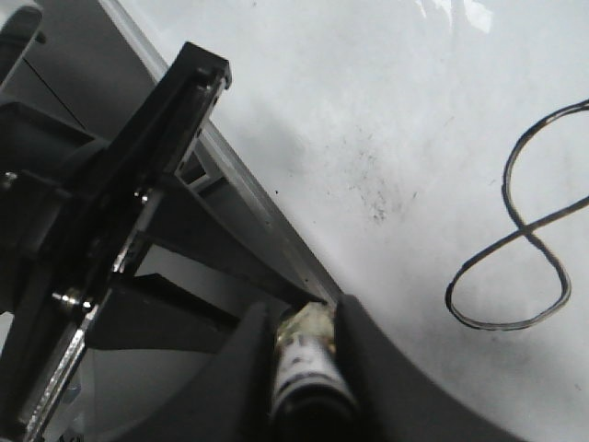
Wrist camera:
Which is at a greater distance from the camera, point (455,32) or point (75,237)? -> Point (455,32)
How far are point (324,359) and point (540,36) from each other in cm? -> 15.3 cm
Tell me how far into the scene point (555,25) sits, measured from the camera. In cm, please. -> 17.0 cm
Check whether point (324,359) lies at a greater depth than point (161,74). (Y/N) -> N
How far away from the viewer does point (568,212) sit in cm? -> 17.5 cm
